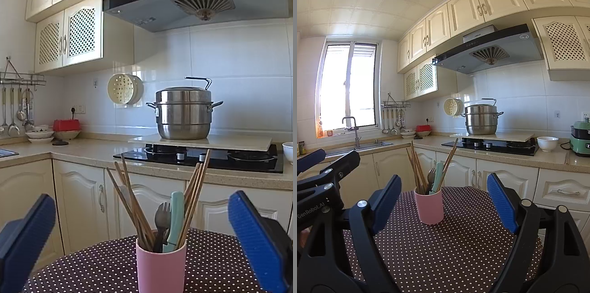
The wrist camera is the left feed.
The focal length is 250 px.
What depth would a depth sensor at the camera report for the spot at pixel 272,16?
The camera is 1064 millimetres from the spot at pixel 272,16.
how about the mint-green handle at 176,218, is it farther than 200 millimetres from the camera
yes
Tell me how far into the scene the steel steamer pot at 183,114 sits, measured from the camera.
The camera is 1107 millimetres from the steel steamer pot at 183,114.
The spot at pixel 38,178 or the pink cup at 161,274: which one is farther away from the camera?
The spot at pixel 38,178 is farther.
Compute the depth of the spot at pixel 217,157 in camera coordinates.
Roughly 1062 millimetres from the viewpoint.
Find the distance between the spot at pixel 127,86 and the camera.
I'd say 1625 millimetres.
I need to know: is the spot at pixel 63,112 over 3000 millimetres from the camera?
no
